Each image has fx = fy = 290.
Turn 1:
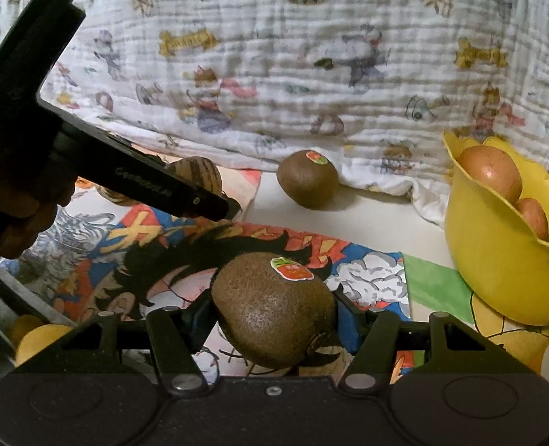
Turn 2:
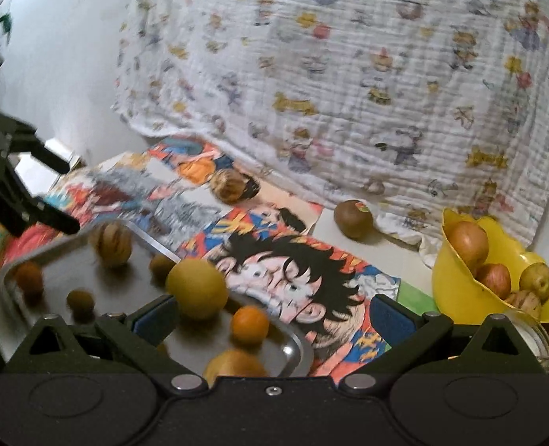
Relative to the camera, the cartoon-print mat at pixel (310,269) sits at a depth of 36 centimeters.
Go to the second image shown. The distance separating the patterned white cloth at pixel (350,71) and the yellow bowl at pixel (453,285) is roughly 32 centimeters.
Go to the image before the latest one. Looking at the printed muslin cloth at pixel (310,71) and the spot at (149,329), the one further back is the printed muslin cloth at pixel (310,71).
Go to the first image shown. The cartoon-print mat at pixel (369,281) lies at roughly 22 centimeters from the camera.
